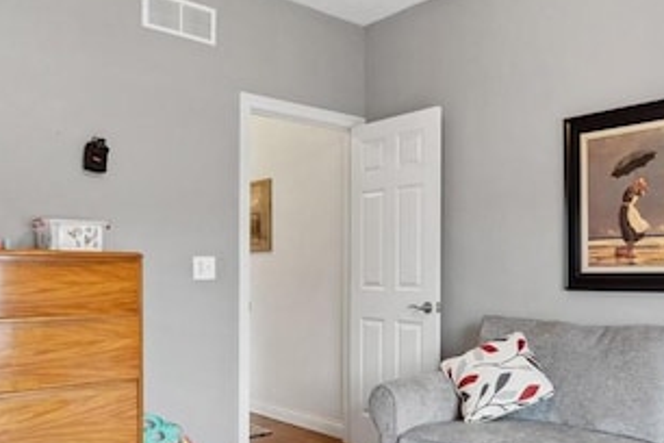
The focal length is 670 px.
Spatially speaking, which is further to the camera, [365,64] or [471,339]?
[365,64]

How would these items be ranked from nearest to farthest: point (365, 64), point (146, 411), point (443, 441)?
1. point (443, 441)
2. point (146, 411)
3. point (365, 64)

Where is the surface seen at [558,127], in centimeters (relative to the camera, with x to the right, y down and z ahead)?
(113, -46, 326)

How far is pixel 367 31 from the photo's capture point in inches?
174

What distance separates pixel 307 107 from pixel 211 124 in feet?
2.11

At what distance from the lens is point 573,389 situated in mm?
2650

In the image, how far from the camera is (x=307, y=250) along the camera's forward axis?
4.81 meters

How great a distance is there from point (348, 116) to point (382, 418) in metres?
2.17

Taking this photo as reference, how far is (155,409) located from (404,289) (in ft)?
4.83

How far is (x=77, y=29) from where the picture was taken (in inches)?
131

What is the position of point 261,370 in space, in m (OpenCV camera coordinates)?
(-0.54, 1.18, 5.26)

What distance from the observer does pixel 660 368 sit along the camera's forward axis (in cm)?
246

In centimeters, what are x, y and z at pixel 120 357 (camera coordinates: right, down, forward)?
(-85, 56, 277)

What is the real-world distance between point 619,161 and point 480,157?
831 mm

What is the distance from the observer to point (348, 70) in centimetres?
434

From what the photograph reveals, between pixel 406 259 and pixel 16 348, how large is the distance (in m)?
2.04

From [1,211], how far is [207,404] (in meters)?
1.37

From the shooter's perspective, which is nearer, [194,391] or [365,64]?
[194,391]

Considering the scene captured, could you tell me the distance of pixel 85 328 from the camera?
270 cm

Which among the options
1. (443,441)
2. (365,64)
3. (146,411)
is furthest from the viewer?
(365,64)

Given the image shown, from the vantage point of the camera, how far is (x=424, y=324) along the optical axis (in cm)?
366

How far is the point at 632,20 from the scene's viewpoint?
9.82ft

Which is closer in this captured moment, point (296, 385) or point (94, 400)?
point (94, 400)
